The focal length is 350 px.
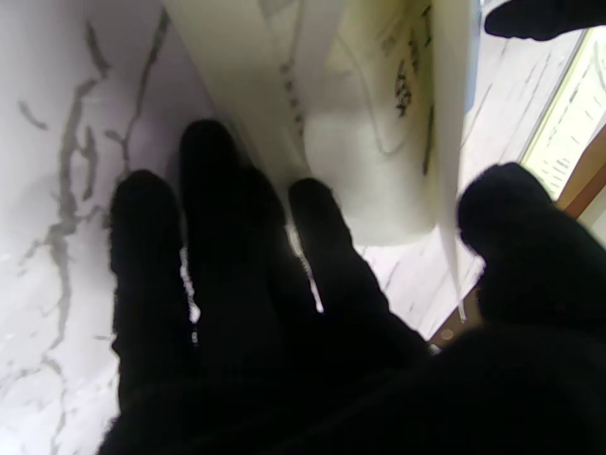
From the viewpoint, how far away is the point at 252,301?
0.077m

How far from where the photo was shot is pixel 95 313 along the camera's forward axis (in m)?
0.114

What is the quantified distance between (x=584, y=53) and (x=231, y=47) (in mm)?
308

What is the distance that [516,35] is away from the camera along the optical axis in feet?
0.609

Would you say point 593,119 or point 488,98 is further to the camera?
point 593,119

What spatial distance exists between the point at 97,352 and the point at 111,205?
57mm

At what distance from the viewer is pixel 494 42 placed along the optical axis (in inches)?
7.41

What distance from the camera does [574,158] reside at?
0.372 meters

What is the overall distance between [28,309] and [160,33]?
0.089 m

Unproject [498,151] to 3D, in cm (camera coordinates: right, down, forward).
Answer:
(14.2, -5.5, 25.1)

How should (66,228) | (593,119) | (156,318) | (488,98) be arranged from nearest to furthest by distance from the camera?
(156,318)
(66,228)
(488,98)
(593,119)

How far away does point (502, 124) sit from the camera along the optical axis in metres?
0.235

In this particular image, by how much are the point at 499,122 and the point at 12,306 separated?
27.0 cm

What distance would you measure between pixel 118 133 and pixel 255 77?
0.043 meters

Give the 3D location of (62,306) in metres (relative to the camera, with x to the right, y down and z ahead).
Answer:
(-0.076, 0.025, 0.106)

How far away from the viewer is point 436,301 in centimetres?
31.5

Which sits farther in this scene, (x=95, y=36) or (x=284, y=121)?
(x=284, y=121)

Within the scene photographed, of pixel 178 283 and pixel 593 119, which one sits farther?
pixel 593 119

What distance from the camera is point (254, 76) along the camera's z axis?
0.345ft

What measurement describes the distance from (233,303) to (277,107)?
0.221 ft

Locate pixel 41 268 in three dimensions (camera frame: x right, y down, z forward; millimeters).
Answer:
(-76, 12, 98)

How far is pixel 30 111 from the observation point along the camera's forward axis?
0.081 m

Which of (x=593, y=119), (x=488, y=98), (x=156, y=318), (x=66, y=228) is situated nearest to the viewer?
(x=156, y=318)
